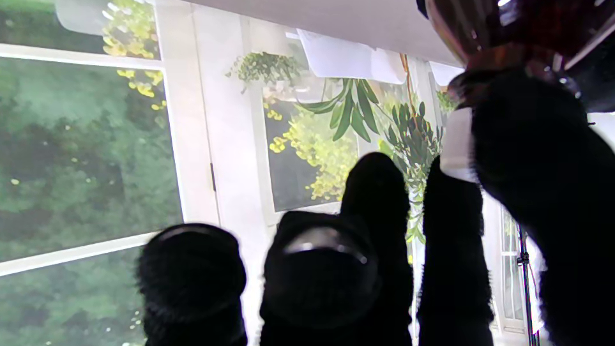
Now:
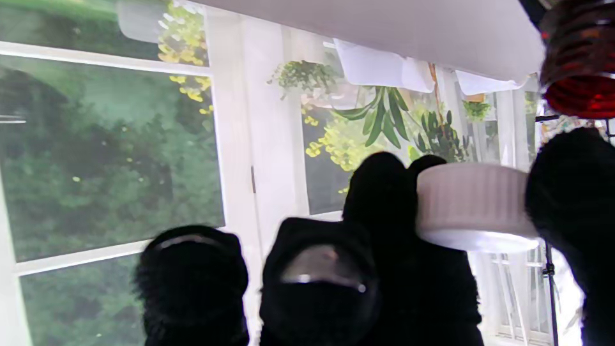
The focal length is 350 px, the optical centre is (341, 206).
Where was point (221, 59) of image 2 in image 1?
[174, 51]
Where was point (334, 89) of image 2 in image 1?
[298, 82]
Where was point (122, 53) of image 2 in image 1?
[63, 46]
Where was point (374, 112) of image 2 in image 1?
[342, 104]
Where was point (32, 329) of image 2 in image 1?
out of view
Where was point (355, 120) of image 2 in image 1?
[321, 113]
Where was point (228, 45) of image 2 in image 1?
[182, 36]
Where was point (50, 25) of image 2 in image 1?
out of view
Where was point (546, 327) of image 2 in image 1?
[520, 314]
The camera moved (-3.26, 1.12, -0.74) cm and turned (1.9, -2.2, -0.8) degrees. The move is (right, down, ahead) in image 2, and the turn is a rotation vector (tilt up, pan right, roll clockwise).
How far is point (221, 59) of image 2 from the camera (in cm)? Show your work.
Match in image 1: (174, 51)
Lens distortion: small
Without the rotation = (174, 51) rotated by (-1.9, 2.2, 0.8) degrees = (194, 65)
Shift in x = 194 - 221 = -27 px
Pixels from centre = 194 - 341 = -147 px
Depth = (focal length * move right - pixels from centre * move ahead) / shift = (350 * (-3.26) - (-147) * (-0.74)) / (-27) = (-1141 - 108.78) / (-27) = -1249.78 / (-27) = 46.3 cm
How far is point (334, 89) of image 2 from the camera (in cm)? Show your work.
Match in image 1: (298, 82)
Lens distortion: small
Without the rotation = (298, 82) rotated by (-1.9, 2.2, 0.8) degrees = (314, 95)
Shift in x = 314 - 334 = -20 px
Pixels from centre = 314 - 341 = -27 px
Depth = (focal length * move right - pixels from centre * move ahead) / shift = (350 * (-3.26) - (-27) * (-0.74)) / (-20) = (-1141 - 19.98) / (-20) = -1160.98 / (-20) = 58.0 cm
